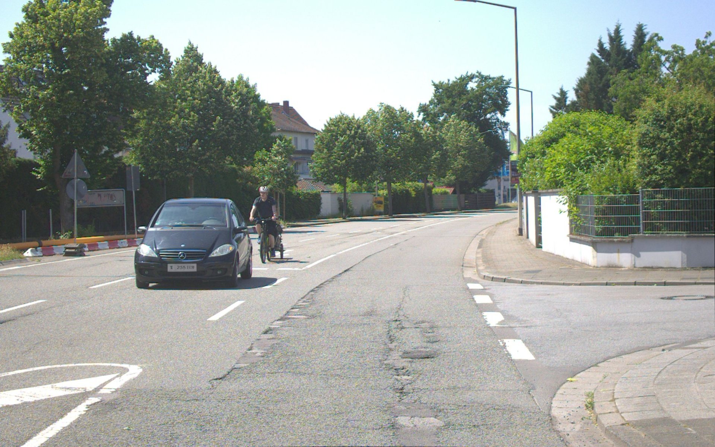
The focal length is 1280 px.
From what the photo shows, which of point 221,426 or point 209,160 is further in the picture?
point 209,160

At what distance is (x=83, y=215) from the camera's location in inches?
2070

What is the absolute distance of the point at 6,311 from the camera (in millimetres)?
17686

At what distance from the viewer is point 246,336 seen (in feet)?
47.0

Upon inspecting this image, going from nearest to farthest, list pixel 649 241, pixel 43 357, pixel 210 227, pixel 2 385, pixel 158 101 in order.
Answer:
1. pixel 2 385
2. pixel 43 357
3. pixel 210 227
4. pixel 649 241
5. pixel 158 101

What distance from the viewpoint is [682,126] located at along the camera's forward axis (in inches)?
947

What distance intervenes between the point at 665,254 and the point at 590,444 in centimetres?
1624

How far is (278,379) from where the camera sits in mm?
10982

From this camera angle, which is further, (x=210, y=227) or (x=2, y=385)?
(x=210, y=227)

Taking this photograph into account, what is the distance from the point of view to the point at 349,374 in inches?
445

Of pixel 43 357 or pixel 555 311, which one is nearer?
pixel 43 357

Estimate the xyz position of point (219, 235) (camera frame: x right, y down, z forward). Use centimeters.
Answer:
(-235, 29, 2217)

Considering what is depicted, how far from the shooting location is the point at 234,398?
1007 cm

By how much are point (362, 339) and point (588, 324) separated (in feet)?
9.67

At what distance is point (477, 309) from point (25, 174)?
40692mm

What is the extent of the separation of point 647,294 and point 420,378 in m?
8.36

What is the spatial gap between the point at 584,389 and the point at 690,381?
0.87m

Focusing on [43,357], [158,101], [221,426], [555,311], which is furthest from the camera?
[158,101]

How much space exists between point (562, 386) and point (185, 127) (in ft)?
174

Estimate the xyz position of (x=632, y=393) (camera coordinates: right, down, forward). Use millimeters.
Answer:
(2172, 1353, 9991)

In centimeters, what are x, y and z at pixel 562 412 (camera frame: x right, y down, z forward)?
(155, 143, 951)

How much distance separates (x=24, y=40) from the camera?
5132 centimetres

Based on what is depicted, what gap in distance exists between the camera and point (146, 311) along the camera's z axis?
1760cm
